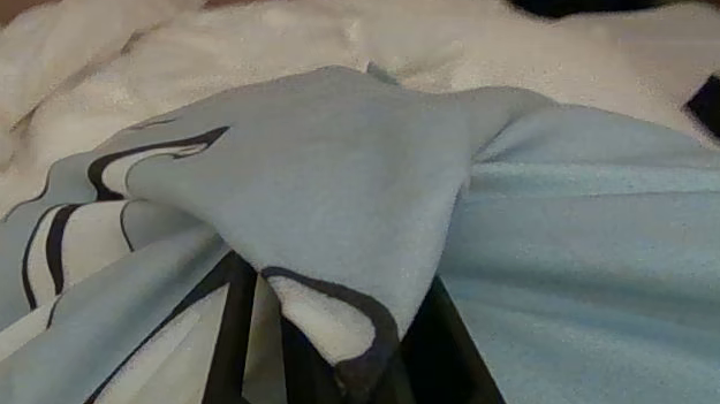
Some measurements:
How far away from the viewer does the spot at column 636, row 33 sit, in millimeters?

1669 millimeters.

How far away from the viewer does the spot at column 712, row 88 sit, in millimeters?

1370 millimeters.

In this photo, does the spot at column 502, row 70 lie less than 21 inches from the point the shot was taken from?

No.

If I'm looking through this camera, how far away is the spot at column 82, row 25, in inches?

46.1 inches.

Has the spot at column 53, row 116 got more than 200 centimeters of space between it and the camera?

No.

